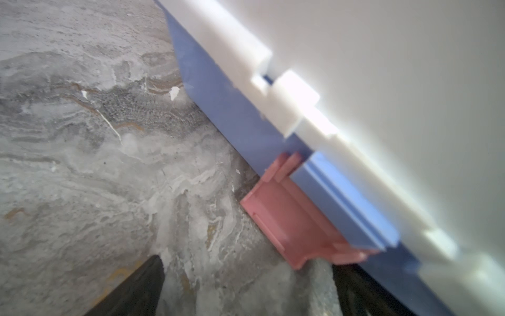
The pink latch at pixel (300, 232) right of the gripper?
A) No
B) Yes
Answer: B)
